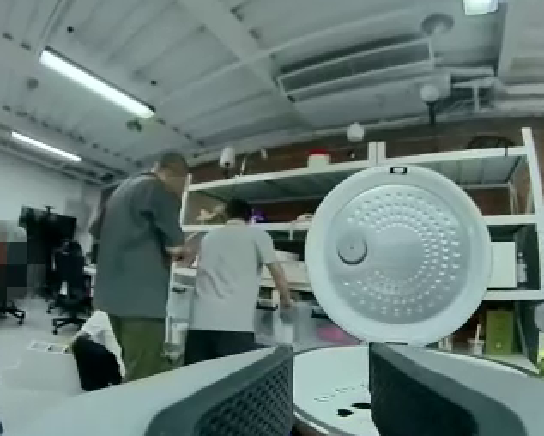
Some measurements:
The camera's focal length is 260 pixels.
> Tell which is farther away: the lid located at [395, 256] or the spot at [191, 84]. Answer in a sentence.
The spot at [191, 84], it's more distant.
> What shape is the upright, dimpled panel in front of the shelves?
It is round, like a disc.
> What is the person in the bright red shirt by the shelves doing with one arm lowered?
No one there wears bright red; the shirts are grey
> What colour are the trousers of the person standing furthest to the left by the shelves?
Olive green
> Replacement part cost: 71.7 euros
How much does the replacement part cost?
71.7 euros
